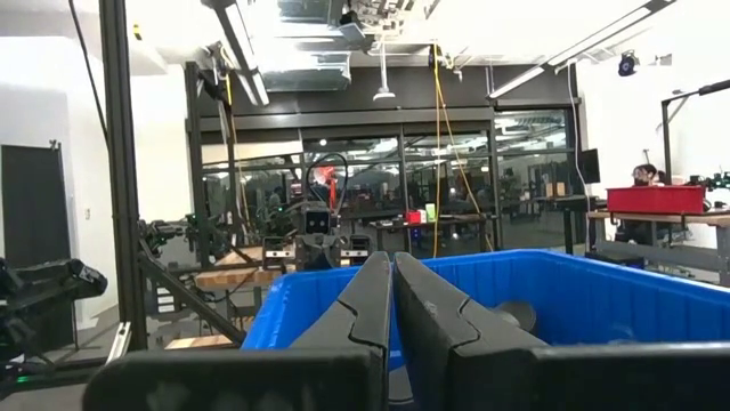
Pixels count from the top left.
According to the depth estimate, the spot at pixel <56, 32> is 3.70 meters from the camera.
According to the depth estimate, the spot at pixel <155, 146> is 4.19 meters from the camera.
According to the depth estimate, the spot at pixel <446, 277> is 0.60 meters from the camera.
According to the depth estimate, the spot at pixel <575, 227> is 4.40 meters from the camera.
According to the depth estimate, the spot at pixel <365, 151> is 5.34 meters from the camera.
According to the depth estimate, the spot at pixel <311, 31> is 3.82 meters from the camera.
